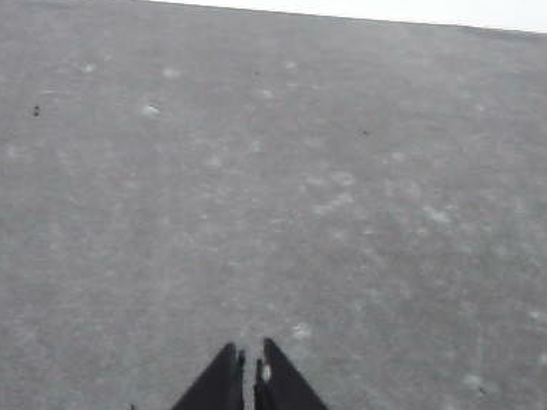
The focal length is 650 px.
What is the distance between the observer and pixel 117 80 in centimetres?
50.6

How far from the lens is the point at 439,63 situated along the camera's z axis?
649 millimetres

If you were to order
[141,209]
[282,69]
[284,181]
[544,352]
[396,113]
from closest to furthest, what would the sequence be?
1. [544,352]
2. [141,209]
3. [284,181]
4. [396,113]
5. [282,69]

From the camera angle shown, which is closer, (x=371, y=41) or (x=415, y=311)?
(x=415, y=311)

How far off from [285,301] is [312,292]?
0.054ft

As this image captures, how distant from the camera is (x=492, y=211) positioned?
0.419 metres

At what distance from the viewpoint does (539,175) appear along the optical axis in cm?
47.1

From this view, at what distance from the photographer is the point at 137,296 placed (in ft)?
0.989

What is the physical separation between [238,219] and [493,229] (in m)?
0.157

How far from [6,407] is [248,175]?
0.702 feet

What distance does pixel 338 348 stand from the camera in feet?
0.961

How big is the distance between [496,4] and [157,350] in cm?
63.8

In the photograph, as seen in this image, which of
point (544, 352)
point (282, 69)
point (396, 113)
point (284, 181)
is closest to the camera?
point (544, 352)

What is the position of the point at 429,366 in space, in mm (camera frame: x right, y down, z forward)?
(70, 72, 293)

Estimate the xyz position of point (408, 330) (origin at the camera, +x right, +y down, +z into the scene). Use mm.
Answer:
(64, 60, 311)

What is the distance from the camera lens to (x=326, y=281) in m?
0.333

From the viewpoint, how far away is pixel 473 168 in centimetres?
46.6

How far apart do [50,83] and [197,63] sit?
0.433 feet

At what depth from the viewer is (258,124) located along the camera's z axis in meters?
0.476

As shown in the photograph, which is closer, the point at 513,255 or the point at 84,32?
the point at 513,255

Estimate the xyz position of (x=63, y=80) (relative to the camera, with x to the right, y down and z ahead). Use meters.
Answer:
(-0.161, -0.096, 0.491)

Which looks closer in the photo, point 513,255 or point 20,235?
point 20,235

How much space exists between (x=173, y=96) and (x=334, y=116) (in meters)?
0.126
